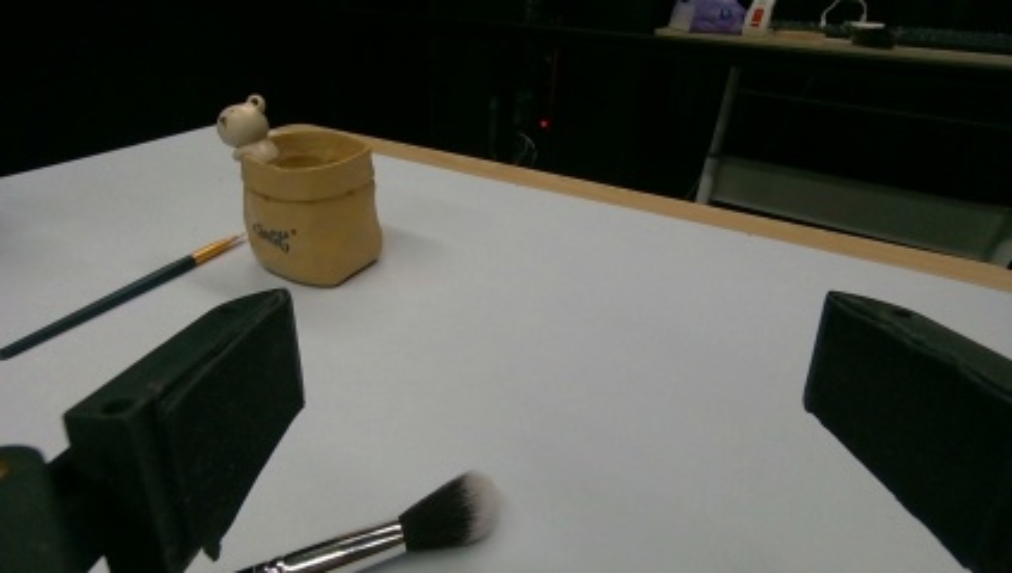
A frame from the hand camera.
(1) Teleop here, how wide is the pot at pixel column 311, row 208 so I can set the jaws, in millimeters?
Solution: ~77 mm
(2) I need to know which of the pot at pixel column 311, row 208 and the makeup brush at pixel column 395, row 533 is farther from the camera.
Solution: the pot
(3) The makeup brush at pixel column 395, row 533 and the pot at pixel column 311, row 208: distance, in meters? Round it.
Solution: ~0.19 m
